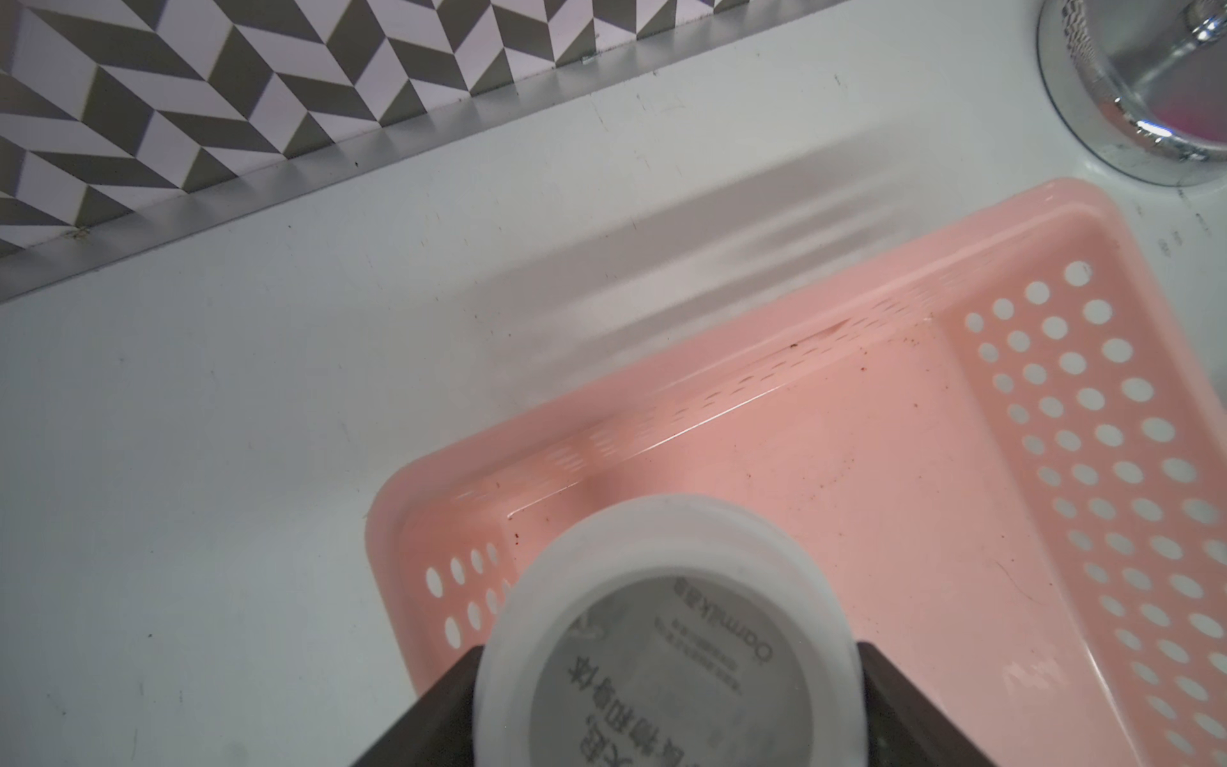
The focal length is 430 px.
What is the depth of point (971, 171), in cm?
24.7
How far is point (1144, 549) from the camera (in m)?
0.176
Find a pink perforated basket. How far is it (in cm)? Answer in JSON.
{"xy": [960, 411], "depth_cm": 22.0}
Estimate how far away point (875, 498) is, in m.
0.212
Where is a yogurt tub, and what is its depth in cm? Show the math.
Location: (671, 650)
Opposite edges: (493, 630), (850, 630)
Apparent size = 850 - 493 = 357 px
True size ≈ 6.6 cm
Distance = focal length × true size / apparent size = 430 × 6.6 / 357 = 7.9 cm
